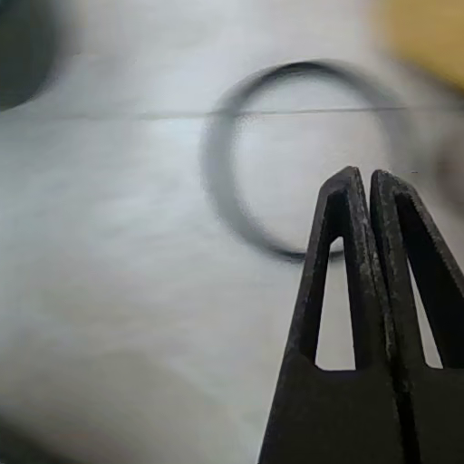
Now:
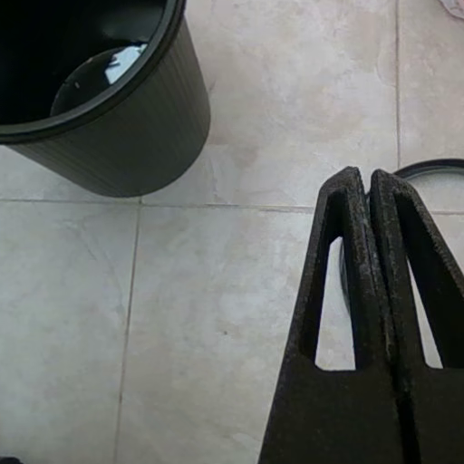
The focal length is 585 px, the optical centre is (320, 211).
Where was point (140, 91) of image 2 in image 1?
[0, 21]
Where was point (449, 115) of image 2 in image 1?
[304, 19]
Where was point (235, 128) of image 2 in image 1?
[96, 37]
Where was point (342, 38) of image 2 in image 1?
out of view
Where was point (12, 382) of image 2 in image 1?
out of view
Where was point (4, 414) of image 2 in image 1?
out of view
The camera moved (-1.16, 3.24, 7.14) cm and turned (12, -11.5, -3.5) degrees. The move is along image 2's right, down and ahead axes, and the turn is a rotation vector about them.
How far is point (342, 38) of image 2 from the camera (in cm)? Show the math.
Same point in image 1: out of view, so can't triangulate
Depth ≈ 73.1 cm
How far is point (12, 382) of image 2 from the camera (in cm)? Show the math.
Same point in image 1: out of view, so can't triangulate
Depth ≈ 64.2 cm
